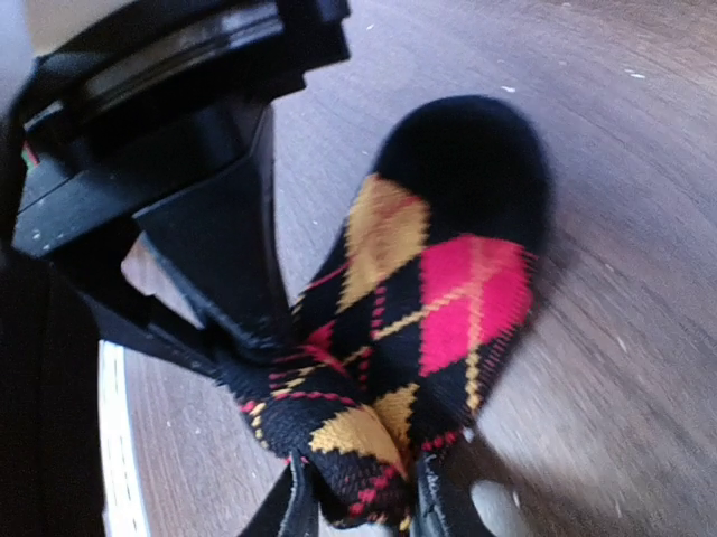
pixel x=206, y=354 distance from viewpoint: 9.4cm
pixel x=431, y=220 depth from viewpoint: 11.6cm
pixel x=462, y=416–pixel x=431, y=220 distance: 5.9cm
pixel x=351, y=231 to pixel x=280, y=300 dist: 5.6cm
depth diff pixel x=351, y=231 - pixel x=280, y=300: 5.0cm
Euclidean pixel x=577, y=476–pixel x=206, y=354: 9.8cm
